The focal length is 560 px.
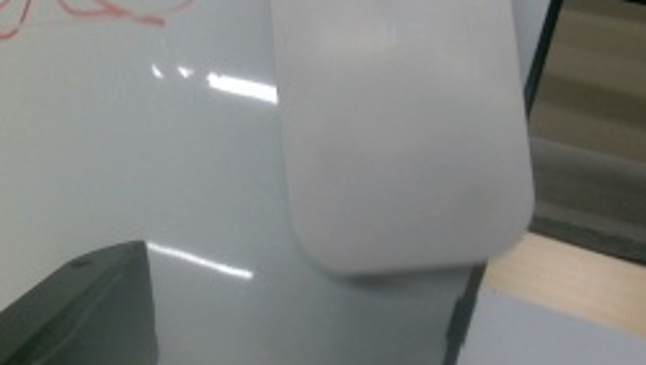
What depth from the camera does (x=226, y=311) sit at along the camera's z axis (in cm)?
17.1

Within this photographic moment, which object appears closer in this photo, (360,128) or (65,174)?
(360,128)

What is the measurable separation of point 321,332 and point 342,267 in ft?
0.07

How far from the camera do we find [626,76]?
4.352ft

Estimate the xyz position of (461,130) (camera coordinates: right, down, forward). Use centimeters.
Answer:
(3.8, -1.4, 15.2)

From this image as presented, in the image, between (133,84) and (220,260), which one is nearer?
(220,260)

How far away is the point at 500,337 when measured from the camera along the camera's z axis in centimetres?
31.9

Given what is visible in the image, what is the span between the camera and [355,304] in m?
0.16

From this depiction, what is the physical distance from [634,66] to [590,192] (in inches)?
15.92

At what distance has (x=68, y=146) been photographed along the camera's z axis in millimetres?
198

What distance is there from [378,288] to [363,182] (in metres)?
0.03

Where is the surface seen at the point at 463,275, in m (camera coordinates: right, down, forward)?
(0.039, 0.026, 0.153)

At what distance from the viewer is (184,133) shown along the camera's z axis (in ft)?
0.61

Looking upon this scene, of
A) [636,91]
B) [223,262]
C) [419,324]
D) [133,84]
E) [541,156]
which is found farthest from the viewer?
[541,156]

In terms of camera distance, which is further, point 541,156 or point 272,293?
point 541,156

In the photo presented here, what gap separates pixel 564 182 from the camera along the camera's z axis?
159.6 cm

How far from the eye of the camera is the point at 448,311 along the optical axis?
15.2 centimetres

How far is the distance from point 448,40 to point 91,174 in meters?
0.12

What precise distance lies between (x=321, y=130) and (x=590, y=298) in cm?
29.8

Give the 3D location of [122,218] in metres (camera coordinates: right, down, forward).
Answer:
(-0.065, 0.012, 0.187)

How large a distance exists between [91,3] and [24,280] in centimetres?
9.7

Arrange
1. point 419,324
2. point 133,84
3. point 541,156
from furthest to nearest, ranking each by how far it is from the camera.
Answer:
point 541,156 > point 133,84 > point 419,324

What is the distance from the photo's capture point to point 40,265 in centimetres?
19.3
